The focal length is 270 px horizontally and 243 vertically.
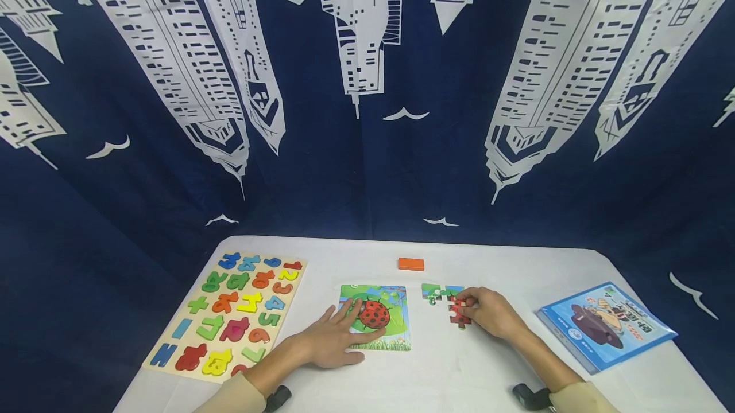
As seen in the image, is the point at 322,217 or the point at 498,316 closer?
the point at 498,316

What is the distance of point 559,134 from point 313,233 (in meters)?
0.580

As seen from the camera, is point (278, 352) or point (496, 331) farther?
point (496, 331)

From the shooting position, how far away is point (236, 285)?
2.066 feet

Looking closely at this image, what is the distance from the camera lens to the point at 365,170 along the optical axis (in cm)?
55.8

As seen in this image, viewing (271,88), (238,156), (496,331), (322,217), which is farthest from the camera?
(322,217)

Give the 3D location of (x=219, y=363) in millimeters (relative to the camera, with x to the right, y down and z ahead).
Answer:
(-258, 320, 503)

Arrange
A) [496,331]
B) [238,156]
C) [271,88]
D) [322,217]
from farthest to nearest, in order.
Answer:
1. [322,217]
2. [238,156]
3. [496,331]
4. [271,88]

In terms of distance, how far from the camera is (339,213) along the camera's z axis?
66.6cm

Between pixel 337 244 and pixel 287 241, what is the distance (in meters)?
0.138

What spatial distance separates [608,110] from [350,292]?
576 mm

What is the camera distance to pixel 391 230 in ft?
2.317

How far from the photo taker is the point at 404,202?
2.062 feet

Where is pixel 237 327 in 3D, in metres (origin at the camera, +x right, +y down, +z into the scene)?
(-0.249, 0.271, 0.554)

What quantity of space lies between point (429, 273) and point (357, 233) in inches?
8.33

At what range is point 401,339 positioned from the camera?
0.535 metres

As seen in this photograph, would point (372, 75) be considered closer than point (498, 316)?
Yes

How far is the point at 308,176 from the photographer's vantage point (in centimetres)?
58.4

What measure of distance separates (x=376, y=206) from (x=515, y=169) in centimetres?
29.2

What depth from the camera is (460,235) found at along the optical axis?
0.711 meters

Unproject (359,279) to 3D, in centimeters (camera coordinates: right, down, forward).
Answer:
(-0.1, 19.0, 64.2)

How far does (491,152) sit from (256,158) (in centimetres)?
45.8

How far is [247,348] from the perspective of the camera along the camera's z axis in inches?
20.57
